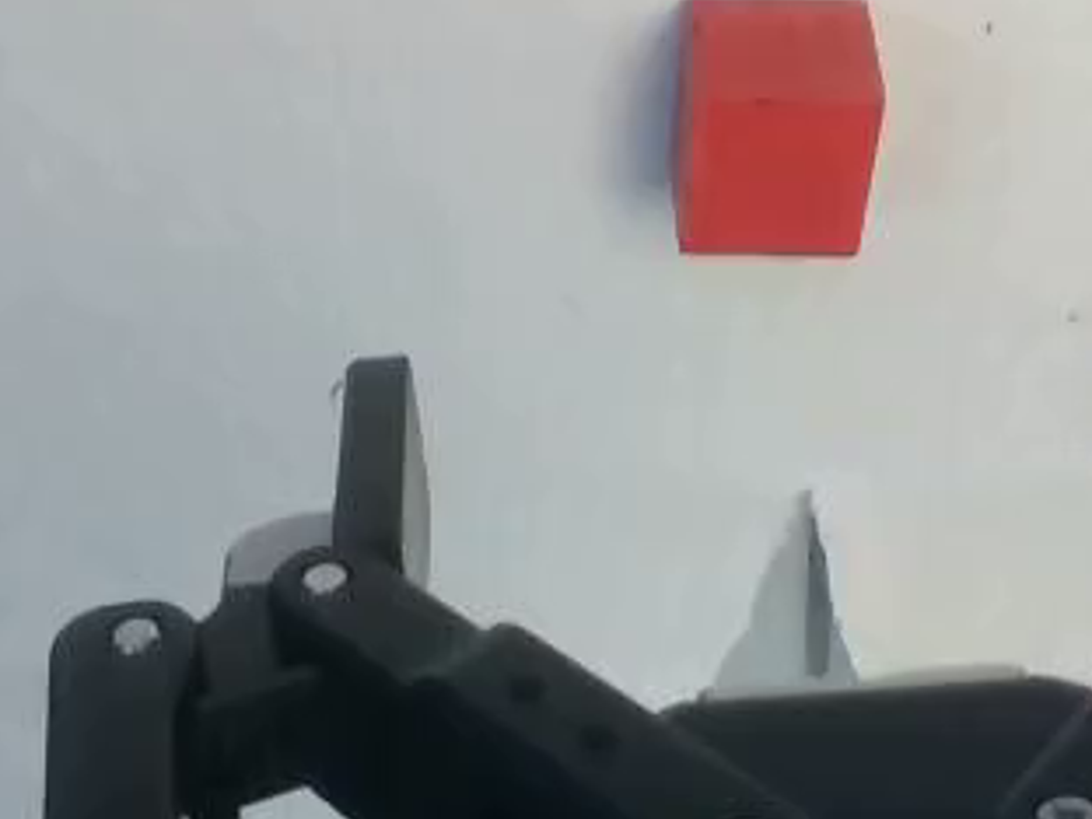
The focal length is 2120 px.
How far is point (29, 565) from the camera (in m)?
0.72
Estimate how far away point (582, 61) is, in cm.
58.7
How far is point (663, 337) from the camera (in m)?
0.65
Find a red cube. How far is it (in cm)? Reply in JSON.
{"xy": [778, 124], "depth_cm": 54.3}
